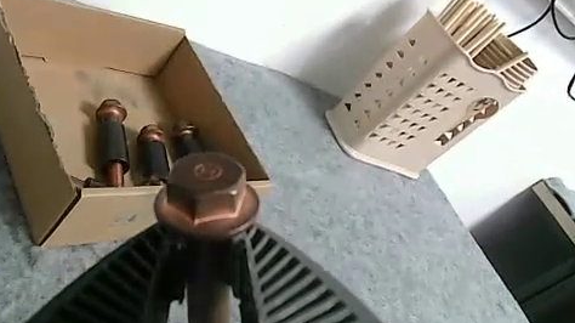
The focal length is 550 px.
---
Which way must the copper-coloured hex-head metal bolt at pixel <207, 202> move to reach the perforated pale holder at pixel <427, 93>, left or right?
Right.

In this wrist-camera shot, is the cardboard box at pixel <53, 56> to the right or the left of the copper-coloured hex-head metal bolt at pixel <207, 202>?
Left.

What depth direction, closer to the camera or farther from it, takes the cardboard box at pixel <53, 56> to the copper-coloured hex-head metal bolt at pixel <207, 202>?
Closer.

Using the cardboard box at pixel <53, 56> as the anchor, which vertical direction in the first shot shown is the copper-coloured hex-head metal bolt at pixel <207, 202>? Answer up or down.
Down.

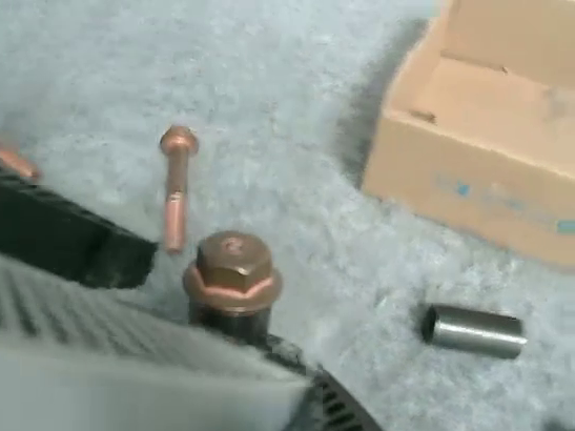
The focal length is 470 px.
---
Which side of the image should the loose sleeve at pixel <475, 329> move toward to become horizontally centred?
Left.

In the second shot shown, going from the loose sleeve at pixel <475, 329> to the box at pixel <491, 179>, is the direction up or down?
Up.

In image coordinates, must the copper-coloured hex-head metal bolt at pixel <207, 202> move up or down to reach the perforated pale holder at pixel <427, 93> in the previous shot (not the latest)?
Up.

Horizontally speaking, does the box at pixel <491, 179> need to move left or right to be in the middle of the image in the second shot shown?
Left.

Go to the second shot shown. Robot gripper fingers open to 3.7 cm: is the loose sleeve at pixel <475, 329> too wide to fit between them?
No.

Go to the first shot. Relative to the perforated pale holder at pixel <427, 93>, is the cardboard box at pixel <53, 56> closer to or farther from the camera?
Closer.

